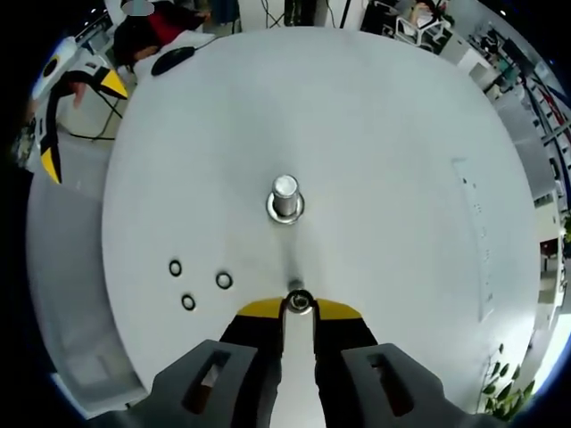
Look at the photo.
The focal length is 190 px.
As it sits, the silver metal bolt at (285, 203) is 6.6cm tall.
